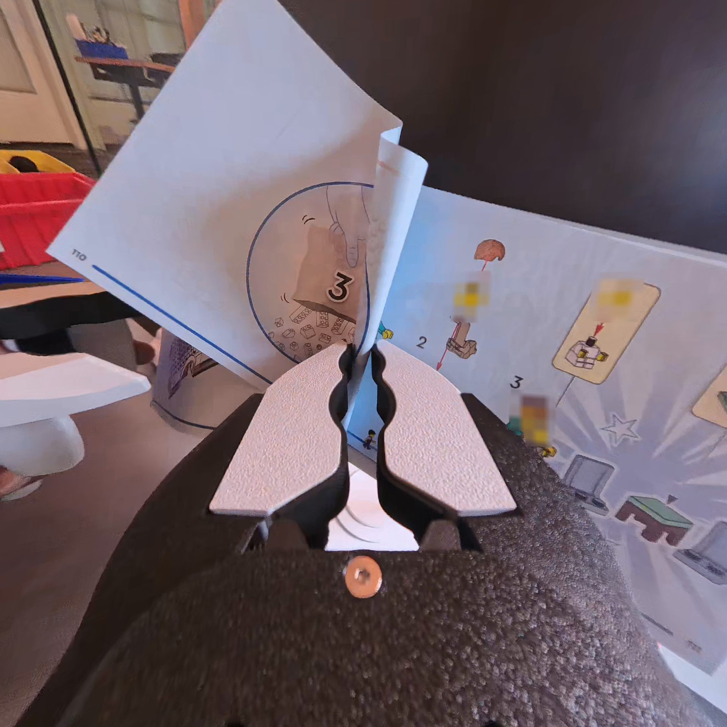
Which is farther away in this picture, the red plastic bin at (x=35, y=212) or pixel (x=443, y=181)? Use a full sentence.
Between pixel (x=443, y=181) and the red plastic bin at (x=35, y=212), the one that lies farther from the camera is the red plastic bin at (x=35, y=212).
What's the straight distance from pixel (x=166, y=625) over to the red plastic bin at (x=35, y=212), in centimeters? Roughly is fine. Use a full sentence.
The distance from pixel (x=166, y=625) to the red plastic bin at (x=35, y=212) is 78 cm.
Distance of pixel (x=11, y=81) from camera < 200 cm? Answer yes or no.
No.
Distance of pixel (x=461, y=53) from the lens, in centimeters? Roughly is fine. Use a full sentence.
Along the camera's viewing axis, pixel (x=461, y=53) is 12 cm out.
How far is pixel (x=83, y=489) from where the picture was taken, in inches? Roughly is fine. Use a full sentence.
In this image, the depth of pixel (x=83, y=489) is roughly 11 in.
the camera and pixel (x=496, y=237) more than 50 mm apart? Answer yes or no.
Yes.
